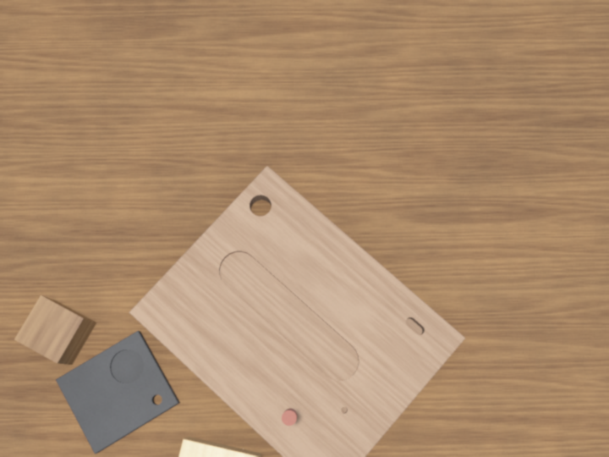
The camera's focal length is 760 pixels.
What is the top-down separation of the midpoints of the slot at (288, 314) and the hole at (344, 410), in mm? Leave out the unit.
88

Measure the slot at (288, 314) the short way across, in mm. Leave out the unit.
32

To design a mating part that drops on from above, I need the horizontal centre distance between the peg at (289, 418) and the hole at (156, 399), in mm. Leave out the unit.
109

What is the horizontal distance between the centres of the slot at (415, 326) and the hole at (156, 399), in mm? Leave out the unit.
217

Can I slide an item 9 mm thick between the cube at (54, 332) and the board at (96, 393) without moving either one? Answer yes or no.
no

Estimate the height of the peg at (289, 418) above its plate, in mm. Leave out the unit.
54

